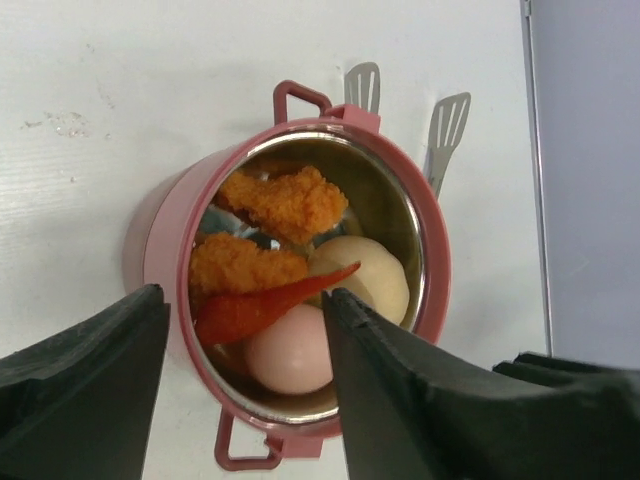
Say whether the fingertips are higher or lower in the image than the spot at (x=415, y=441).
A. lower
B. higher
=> B. higher
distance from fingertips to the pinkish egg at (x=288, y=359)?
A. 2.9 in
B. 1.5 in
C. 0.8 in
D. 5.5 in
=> A. 2.9 in
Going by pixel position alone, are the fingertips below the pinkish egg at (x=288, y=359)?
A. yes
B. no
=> B. no
